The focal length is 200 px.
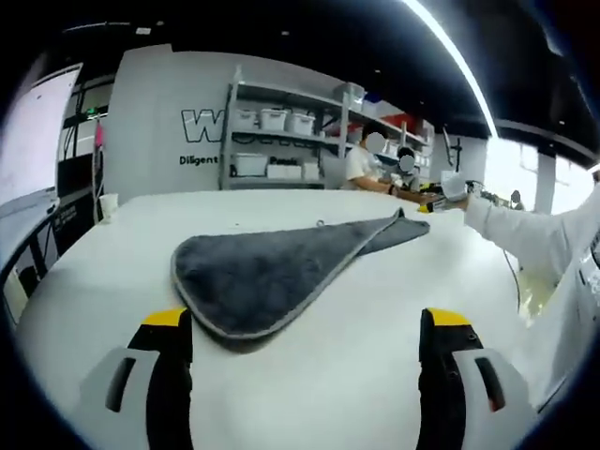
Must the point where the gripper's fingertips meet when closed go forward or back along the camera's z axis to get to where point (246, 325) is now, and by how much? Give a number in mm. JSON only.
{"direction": "forward", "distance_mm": 54}

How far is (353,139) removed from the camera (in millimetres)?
2932

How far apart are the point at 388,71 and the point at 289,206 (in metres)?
3.40

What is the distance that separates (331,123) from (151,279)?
341.2 centimetres

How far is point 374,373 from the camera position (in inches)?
5.44

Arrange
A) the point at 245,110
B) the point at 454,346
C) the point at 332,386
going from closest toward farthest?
the point at 454,346 → the point at 332,386 → the point at 245,110

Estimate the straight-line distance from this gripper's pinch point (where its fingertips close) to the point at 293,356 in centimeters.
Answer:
8.3

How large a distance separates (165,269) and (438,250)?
0.60 metres

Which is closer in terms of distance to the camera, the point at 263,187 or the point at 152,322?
the point at 152,322

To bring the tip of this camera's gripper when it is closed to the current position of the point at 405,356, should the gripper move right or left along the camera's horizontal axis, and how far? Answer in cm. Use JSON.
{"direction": "right", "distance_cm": 10.8}

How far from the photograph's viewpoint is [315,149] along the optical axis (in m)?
3.09

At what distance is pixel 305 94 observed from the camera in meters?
2.08

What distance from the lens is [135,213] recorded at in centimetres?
52.1

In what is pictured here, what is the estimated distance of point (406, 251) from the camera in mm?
421

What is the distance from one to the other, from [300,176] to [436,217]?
2.06 m

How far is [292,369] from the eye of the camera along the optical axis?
0.473 ft

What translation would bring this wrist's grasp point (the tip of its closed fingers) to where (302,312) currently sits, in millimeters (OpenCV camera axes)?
(0, 55, 99)

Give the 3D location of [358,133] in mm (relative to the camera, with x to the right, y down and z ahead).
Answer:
(864, -1451, 2837)

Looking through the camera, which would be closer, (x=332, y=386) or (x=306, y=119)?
(x=332, y=386)

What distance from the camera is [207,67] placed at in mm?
1820

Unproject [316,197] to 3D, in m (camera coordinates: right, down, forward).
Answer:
(0.063, -0.142, 1.012)

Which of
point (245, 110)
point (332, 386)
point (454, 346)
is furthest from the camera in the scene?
point (245, 110)

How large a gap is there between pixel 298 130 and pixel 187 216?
79.49 inches

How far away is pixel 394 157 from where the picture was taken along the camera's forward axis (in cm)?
324.2

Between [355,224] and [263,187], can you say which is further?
[263,187]

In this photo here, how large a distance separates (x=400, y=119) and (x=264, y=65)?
3450 millimetres

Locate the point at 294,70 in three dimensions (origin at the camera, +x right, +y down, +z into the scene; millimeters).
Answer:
(-147, -2450, 2458)
